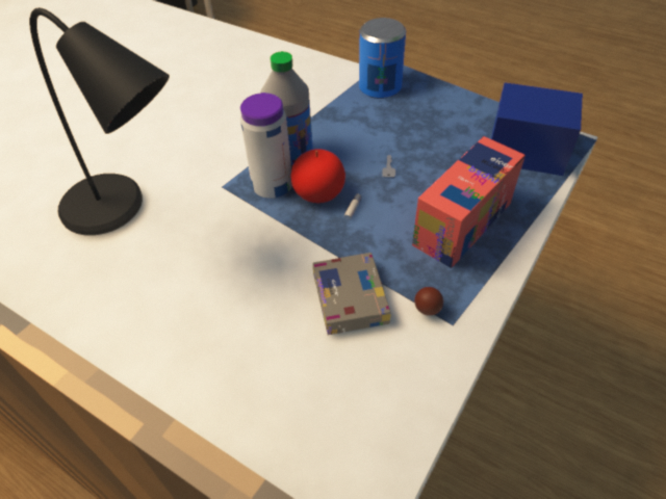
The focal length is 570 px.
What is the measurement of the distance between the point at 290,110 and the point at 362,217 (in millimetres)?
177

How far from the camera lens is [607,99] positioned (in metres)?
2.261

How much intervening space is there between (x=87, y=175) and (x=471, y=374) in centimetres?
56.2

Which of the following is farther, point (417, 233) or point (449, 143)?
point (449, 143)

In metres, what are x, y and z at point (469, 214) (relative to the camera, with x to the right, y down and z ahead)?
(0.162, -0.041, 0.676)

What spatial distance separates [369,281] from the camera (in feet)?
2.265

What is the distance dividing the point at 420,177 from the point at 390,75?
0.670 feet

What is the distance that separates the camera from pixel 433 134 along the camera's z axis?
90.6cm

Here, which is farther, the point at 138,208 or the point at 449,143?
the point at 449,143

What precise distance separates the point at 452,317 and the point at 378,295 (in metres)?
0.093

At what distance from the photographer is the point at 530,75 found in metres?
2.380

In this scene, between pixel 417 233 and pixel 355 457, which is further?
pixel 417 233

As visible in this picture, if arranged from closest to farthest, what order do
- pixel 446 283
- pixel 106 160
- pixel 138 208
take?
pixel 446 283 → pixel 138 208 → pixel 106 160

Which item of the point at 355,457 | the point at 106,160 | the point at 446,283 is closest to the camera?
the point at 355,457

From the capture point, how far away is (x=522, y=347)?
5.109ft

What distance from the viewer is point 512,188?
77.0cm

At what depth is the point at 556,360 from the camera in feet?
5.023

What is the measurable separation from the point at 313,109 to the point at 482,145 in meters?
0.326

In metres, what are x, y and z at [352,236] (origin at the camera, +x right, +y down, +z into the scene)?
(0.026, -0.018, 0.771)

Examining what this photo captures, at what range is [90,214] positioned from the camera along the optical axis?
30.98 inches

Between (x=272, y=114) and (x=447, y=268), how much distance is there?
11.71 inches

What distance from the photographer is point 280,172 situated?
0.783 m

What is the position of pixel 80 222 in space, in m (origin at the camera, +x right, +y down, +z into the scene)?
(-0.349, -0.037, 0.777)
